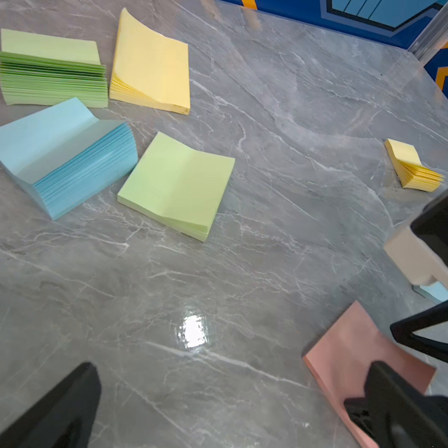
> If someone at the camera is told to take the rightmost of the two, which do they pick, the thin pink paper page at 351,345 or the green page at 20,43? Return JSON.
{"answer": "the thin pink paper page"}
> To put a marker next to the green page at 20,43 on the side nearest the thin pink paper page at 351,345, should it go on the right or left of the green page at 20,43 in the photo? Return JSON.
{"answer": "right"}
